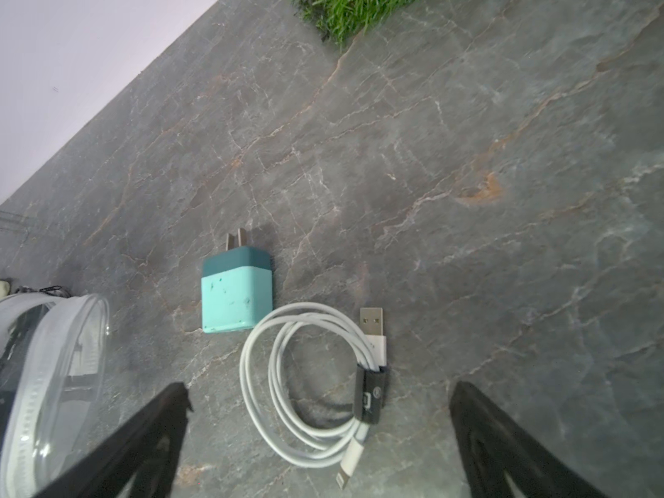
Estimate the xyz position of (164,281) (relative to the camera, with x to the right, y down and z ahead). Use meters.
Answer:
(-0.146, 0.027, 0.235)

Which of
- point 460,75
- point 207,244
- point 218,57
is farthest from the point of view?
point 218,57

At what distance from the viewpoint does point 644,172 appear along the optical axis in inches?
4.65

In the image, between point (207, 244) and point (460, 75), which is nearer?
point (460, 75)

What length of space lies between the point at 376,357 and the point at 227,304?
9.0cm

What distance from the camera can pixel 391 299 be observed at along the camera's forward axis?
15.0 centimetres

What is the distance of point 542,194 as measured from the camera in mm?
131

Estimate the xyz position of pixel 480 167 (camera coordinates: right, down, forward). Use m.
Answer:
(0.075, -0.039, 0.145)

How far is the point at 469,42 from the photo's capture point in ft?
0.529

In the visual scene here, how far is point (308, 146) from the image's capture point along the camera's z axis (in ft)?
0.645

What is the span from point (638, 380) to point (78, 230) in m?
0.485

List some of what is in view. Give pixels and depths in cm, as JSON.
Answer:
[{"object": "adapter", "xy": [237, 297], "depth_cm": 16.2}]

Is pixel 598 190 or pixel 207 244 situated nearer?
pixel 598 190

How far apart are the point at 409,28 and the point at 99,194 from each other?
14.71 inches

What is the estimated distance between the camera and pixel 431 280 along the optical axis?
0.472ft

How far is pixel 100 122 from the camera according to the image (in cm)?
37.2

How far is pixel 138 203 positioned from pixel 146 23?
217 mm

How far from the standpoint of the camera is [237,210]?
215 millimetres
